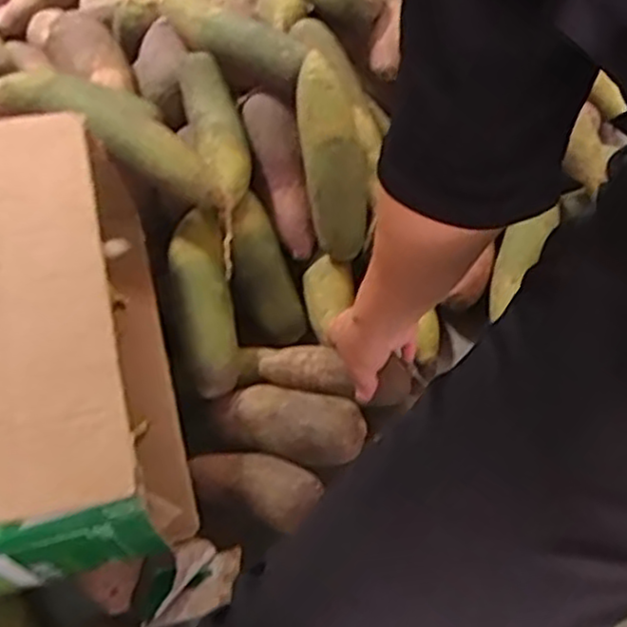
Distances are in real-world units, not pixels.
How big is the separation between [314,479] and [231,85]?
433 mm

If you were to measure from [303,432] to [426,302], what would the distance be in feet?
0.647

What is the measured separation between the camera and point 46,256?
62.0 centimetres

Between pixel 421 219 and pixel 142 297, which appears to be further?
pixel 142 297

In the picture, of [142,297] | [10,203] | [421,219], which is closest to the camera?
[421,219]

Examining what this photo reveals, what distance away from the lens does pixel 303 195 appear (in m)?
0.788

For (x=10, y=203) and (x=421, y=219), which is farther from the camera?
(x=10, y=203)

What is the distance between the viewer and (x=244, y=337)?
75.8 cm

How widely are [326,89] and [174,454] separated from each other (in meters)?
0.374

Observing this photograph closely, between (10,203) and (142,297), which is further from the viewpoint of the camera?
(142,297)

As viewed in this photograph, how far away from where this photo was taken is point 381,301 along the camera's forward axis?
534mm

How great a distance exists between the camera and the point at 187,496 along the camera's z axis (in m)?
0.655

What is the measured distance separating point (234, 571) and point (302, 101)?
0.446 meters

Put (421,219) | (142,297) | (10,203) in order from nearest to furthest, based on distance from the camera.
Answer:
(421,219), (10,203), (142,297)

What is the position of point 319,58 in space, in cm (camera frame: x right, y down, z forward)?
(1.6, -24.2, 73.7)

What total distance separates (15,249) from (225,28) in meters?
0.317

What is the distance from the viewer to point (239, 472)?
65.5 centimetres

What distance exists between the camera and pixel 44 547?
1.721ft

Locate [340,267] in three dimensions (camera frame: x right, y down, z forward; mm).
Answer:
(36, -46, 792)

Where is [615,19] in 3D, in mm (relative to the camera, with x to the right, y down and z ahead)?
(96, -93, 221)

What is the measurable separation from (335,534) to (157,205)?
62.9 cm

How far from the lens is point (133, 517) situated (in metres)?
0.516

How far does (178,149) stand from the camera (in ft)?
2.436
